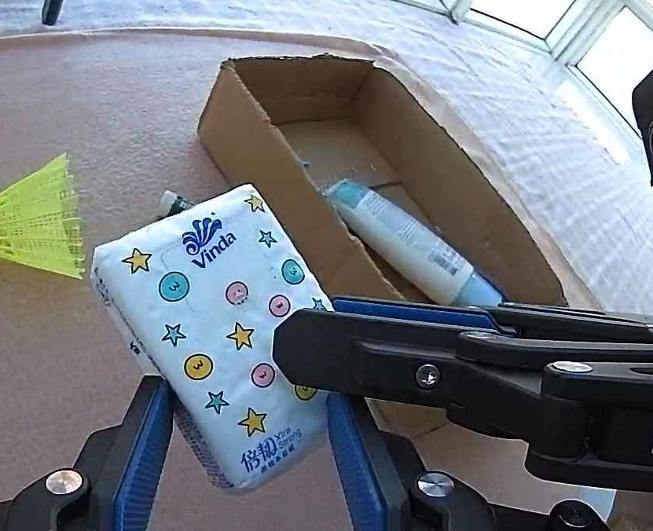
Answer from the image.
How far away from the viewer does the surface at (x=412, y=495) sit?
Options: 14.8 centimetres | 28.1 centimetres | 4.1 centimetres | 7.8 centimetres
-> 7.8 centimetres
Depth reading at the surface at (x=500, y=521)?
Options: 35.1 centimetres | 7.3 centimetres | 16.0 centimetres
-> 7.3 centimetres
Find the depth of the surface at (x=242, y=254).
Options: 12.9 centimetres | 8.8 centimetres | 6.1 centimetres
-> 12.9 centimetres
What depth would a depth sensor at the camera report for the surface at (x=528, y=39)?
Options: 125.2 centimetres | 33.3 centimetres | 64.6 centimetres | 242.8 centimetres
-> 125.2 centimetres
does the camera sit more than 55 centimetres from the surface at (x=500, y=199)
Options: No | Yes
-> No
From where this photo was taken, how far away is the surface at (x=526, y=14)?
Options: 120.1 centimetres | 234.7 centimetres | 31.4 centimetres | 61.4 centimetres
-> 120.1 centimetres
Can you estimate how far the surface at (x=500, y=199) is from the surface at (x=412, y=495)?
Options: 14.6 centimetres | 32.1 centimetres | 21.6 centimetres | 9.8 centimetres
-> 32.1 centimetres
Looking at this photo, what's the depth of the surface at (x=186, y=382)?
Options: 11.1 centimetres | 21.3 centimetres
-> 11.1 centimetres
